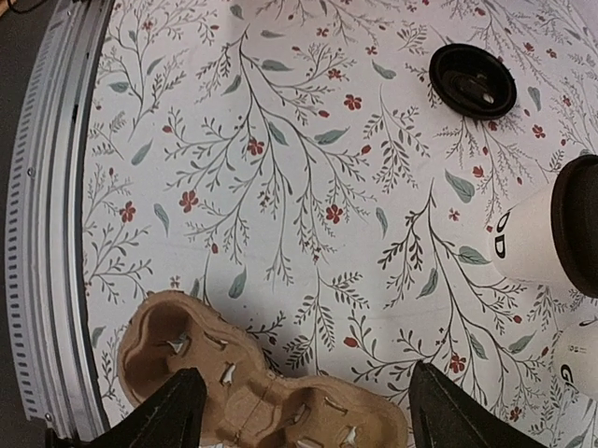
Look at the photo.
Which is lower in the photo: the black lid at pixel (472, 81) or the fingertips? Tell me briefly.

In the photo, the fingertips appear lower than the black lid at pixel (472, 81).

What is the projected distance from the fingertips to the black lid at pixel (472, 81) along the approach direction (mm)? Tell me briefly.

The black lid at pixel (472, 81) is 236 millimetres ahead.

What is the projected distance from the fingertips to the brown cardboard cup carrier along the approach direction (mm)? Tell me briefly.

The brown cardboard cup carrier is 53 millimetres ahead.

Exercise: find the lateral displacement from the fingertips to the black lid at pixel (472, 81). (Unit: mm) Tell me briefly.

I'd say 171 millimetres to the right.

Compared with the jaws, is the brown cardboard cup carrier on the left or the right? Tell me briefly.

I'm going with left.

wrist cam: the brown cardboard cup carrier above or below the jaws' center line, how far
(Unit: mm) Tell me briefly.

Offset is 103 millimetres down.

